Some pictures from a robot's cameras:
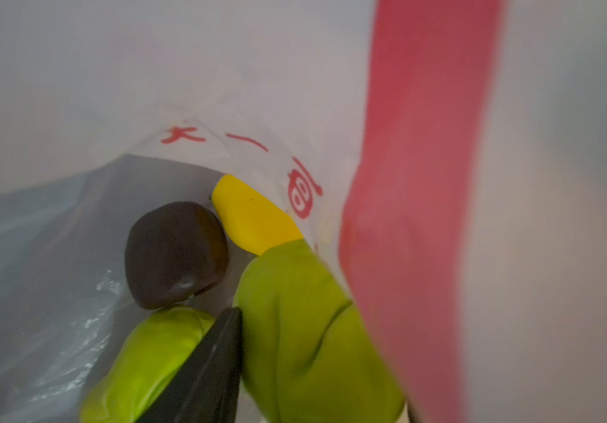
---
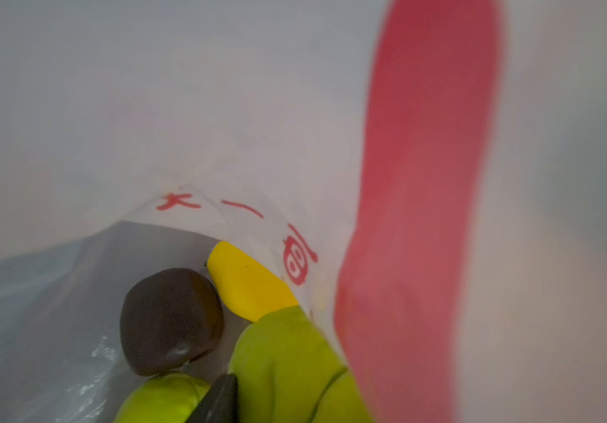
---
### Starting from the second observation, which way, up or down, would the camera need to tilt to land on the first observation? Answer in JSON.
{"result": "down"}

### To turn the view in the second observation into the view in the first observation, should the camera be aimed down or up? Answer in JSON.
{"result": "down"}

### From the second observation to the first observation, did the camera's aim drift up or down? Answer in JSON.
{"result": "down"}

